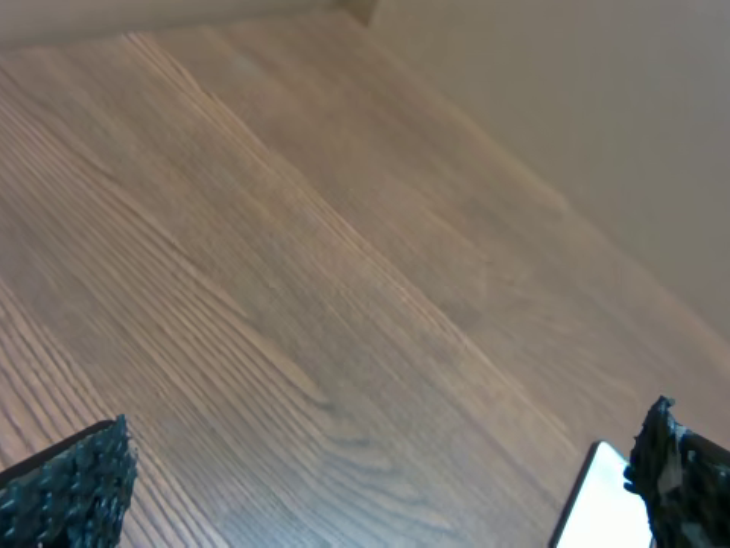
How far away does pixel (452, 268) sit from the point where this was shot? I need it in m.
0.542 m.

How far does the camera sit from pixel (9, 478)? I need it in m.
0.067 m.

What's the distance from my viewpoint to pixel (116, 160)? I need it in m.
0.446 m.

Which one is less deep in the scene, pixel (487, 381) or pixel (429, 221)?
Pixel (487, 381).

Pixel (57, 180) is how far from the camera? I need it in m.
0.410 m.

